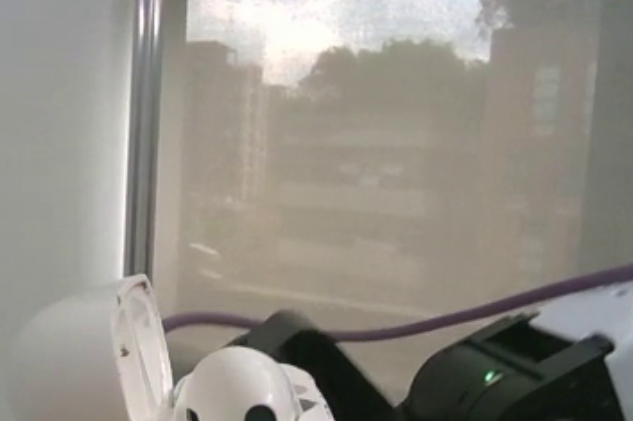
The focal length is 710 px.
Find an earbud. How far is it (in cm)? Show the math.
Position in the image: (237, 396)
Edge pixels: (185, 380), (296, 417)
Span in the image = sqrt((296 - 185)^2 + (417 - 380)^2) = 117 px
True span ≈ 1.3 cm
Depth = focal length * true span / span in the image = 710 * 1.3 / 117 = 7.9 cm
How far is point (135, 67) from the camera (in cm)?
99.2
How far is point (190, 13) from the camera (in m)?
1.006
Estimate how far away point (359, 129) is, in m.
0.896
